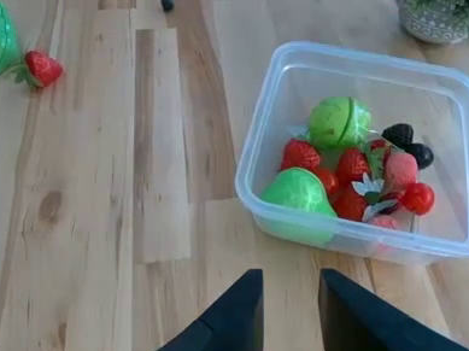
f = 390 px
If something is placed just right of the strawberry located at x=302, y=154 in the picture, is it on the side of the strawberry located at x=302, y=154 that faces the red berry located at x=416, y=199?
Yes
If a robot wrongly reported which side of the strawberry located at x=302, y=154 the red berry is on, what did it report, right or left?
Left
